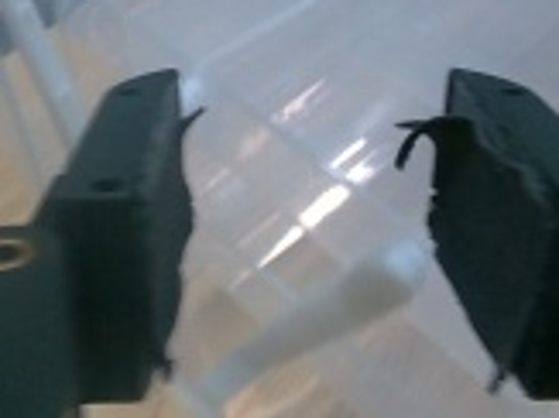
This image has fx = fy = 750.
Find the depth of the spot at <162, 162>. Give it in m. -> 0.09 meters.
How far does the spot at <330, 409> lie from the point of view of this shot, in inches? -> 12 inches.
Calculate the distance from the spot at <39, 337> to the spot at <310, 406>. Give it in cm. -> 26 centimeters.
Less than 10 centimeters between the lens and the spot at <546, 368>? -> Yep.
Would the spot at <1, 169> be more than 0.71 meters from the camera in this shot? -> Nope.
